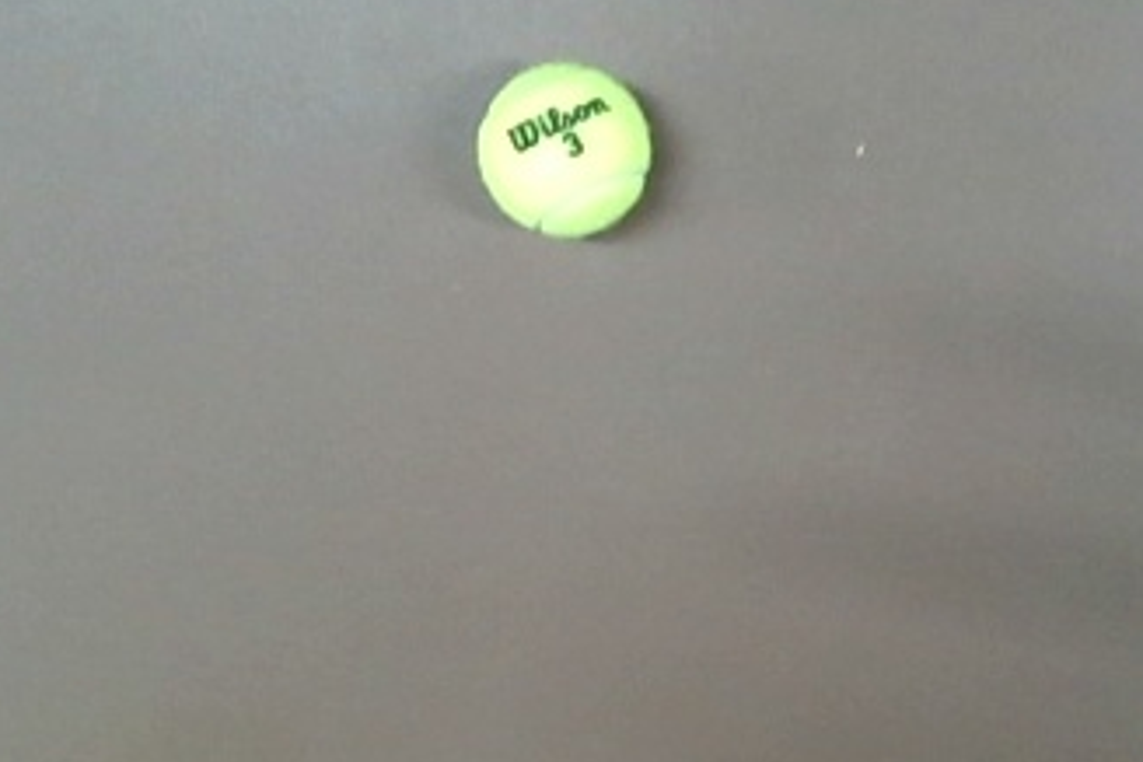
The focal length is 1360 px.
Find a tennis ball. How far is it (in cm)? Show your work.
Location: (561, 134)
Endpoints: (566, 64), (566, 235)
Apparent size = 235 − 64 = 171 px
Real size ≈ 6.6 cm
Distance = focal length × real size / apparent size = 1360 × 6.6 / 171 = 52.5 cm
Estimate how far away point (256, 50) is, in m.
0.573
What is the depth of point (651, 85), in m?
0.571
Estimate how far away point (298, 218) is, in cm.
58.7
